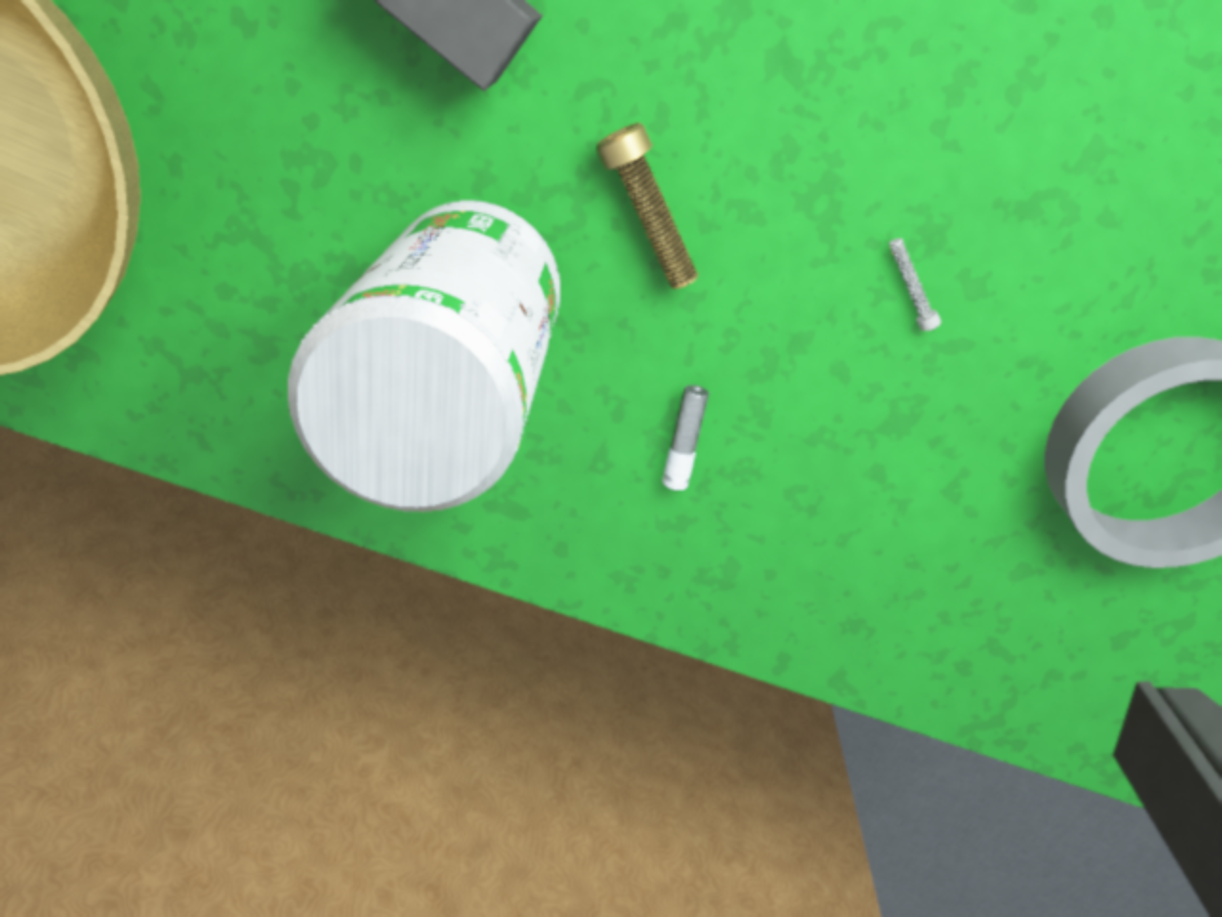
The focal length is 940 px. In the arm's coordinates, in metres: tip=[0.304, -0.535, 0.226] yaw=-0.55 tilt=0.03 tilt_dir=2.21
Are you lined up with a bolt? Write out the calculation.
Bolt: at (648, 199)
Spot straight below the gripper: (621, 162)
Error right in the picture: about 0.010 m
Error up in the picture: about -0.014 m
Picture right, in the arm's axes = (cos(yaw), sin(yaw)) = (cos(-0.55), sin(-0.55)) = (0.853, -0.523)
Picture up, in the arm's axes = (-sin(yaw), cos(yaw)) = (0.523, 0.853)
Move = error right * picture right + error up * picture up = 0.010 * (0.853, -0.523) + (-0.014) * (0.523, 0.853) = (0.001, -0.017) m
Goal = tip + move = (0.304, -0.535) + (0.001, -0.017) = (0.305, -0.552) m
Length of the move = sqrt(0.001^2 + (-0.017)^2) = 0.017 m
Lined up (within 0.02 m)? 0.017 < 0.02, so yes
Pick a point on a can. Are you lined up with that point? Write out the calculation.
Can: at (430, 360)
Spot straight below the gripper: (621, 162)
Error right in the picture: about -0.048 m
Error up in the picture: about -0.033 m
Picture right, in the arm's axes = (cos(yaw), sin(yaw)) = (cos(-0.55), sin(-0.55)) = (0.853, -0.523)
Picture up, in the arm's axes = (-sin(yaw), cos(yaw)) = (0.523, 0.853)
Move = error right * picture right + error up * picture up = -0.048 * (0.853, -0.523) + (-0.033) * (0.523, 0.853) = (-0.058, -0.003) m
Goal = tip + move = (0.304, -0.535) + (-0.058, -0.003) = (0.246, -0.538) m
Length of the move = sqrt((-0.058)^2 + (-0.003)^2) = 0.058 m
Lined up (within 0.02 m)? 0.058 >= 0.02, so no
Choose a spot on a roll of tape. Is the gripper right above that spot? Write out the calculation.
Roll of tape: at (1089, 426)
Spot straight below the gripper: (621, 162)
Error right in the picture: about 0.178 m
Error up in the picture: about -0.097 m
Picture right, in the arm's axes = (cos(yaw), sin(yaw)) = (cos(-0.55), sin(-0.55)) = (0.853, -0.523)
Picture up, in the arm's axes = (-sin(yaw), cos(yaw)) = (0.523, 0.853)
Move = error right * picture right + error up * picture up = 0.178 * (0.853, -0.523) + (-0.097) * (0.523, 0.853) = (0.101, -0.176) m
Goal = tip + move = (0.304, -0.535) + (0.101, -0.176) = (0.405, -0.711) m
Length of the move = sqrt(0.101^2 + (-0.176)^2) = 0.203 m
Lined up (within 0.02 m)? 0.203 >= 0.02, so no
